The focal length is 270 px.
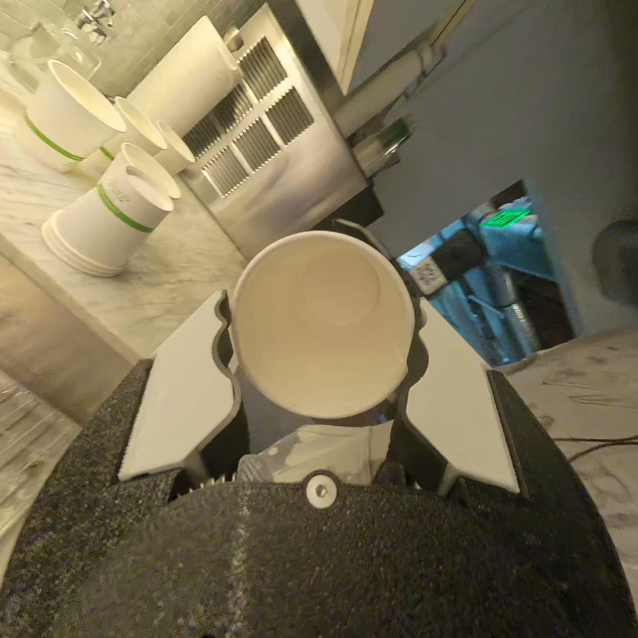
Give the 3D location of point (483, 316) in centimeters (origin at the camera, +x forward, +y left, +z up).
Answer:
(462.4, -284.4, 4.3)

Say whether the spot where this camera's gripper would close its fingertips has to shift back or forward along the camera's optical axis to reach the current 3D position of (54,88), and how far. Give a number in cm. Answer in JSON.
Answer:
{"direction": "forward", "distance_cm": 17.2}

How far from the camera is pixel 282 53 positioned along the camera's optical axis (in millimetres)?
665

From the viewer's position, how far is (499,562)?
43 millimetres

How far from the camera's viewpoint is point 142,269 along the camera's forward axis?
42.9 centimetres

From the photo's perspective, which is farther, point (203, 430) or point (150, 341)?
point (150, 341)

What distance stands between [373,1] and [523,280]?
4473 millimetres

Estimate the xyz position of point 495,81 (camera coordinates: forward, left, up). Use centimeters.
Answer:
(143.0, -94.6, 126.7)

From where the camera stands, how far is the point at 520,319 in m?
3.838

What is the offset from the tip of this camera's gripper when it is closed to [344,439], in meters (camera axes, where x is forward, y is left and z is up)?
(0.133, -0.027, -0.143)

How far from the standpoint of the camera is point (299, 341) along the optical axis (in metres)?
0.154

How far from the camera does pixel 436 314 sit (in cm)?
11.3

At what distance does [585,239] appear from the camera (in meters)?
1.836

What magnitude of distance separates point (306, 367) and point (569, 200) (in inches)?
94.40

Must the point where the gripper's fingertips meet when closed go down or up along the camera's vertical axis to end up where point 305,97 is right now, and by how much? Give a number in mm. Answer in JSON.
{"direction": "up", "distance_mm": 566}

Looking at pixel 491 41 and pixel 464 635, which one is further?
pixel 491 41

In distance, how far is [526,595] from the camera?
40 millimetres

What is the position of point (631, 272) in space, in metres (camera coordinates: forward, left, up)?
(1.687, -1.967, 0.290)

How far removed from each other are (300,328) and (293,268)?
1.43 inches

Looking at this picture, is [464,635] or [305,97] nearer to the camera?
[464,635]

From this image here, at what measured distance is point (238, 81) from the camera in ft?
2.037

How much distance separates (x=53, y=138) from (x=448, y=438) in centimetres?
54.9

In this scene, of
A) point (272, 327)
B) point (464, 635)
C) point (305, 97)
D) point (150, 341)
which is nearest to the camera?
point (464, 635)

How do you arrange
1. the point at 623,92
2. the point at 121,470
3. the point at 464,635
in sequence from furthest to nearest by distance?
the point at 623,92, the point at 121,470, the point at 464,635

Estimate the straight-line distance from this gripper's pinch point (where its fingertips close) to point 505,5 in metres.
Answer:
2.060

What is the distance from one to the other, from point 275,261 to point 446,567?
11.4 cm

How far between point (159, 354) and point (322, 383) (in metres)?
0.079
